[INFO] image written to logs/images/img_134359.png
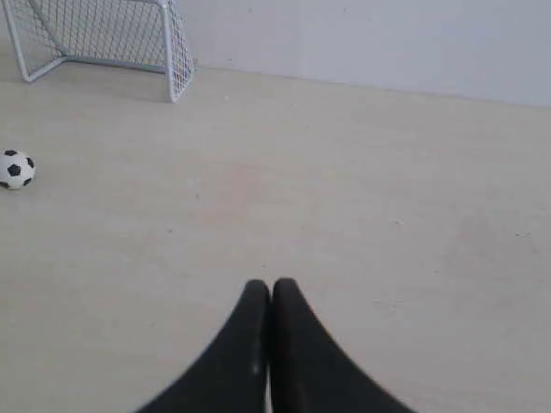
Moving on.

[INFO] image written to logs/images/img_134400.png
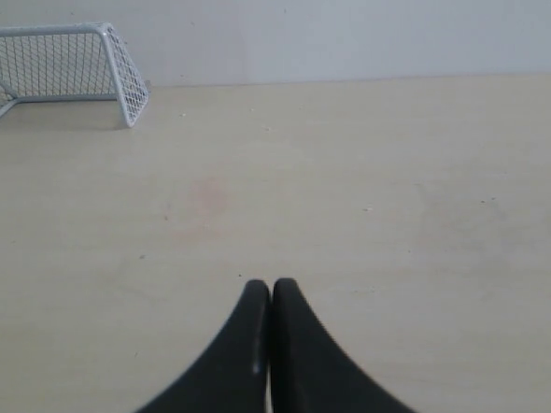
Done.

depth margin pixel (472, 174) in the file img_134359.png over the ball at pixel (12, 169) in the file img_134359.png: 91 mm
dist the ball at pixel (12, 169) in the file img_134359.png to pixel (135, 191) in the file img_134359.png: 104 mm
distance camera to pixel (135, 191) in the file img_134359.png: 434 mm
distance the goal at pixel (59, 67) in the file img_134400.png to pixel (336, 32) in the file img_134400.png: 378 mm
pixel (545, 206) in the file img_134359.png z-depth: 458 mm
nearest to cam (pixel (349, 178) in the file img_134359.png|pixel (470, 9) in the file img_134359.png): Pixel (349, 178) in the file img_134359.png
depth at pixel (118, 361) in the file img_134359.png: 297 mm
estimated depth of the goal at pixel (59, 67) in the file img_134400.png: 622 mm
